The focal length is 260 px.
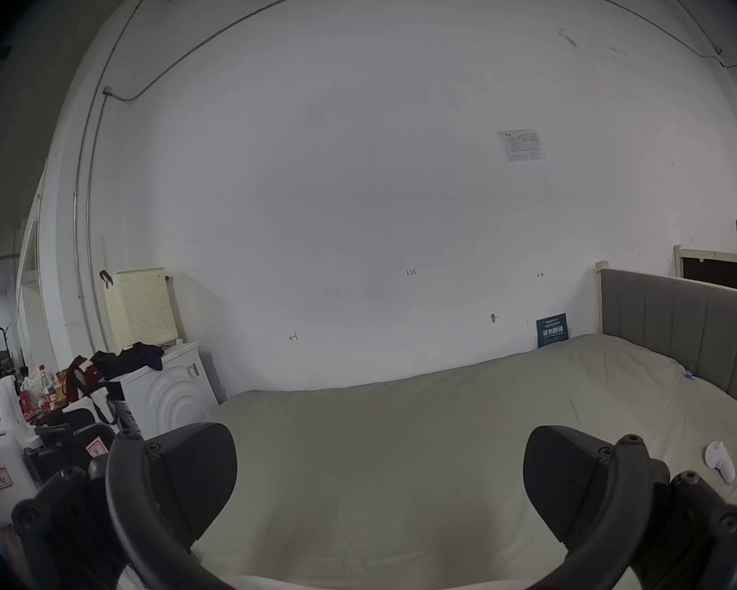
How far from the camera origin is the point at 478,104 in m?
0.966

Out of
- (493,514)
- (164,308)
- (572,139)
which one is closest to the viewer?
(493,514)

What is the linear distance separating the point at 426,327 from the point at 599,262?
0.950m

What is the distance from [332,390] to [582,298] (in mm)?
1334

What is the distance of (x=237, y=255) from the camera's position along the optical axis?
126.7cm

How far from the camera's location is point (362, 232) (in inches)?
45.19

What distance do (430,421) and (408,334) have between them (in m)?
0.475

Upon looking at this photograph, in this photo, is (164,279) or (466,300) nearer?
(466,300)

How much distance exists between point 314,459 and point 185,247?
4.577ft

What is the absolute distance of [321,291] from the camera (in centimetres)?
121.6

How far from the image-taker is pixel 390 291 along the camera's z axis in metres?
1.164

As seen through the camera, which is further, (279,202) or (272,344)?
(272,344)

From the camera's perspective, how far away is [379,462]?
61.6cm

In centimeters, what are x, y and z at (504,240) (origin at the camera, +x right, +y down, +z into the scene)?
(61.2, -24.9, 105.2)

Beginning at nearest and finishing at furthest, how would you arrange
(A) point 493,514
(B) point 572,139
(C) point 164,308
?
(A) point 493,514 < (B) point 572,139 < (C) point 164,308

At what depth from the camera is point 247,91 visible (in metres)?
1.129

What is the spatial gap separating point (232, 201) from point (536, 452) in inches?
59.65

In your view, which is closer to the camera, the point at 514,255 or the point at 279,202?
the point at 514,255

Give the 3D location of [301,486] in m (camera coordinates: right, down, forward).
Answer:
(-0.189, 0.512, 0.561)

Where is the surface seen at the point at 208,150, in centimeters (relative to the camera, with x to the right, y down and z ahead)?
(-97.0, -86.4, 121.6)

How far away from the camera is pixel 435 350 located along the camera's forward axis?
1.165m

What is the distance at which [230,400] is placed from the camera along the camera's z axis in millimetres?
1202

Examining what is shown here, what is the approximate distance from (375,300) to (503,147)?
95.6 centimetres
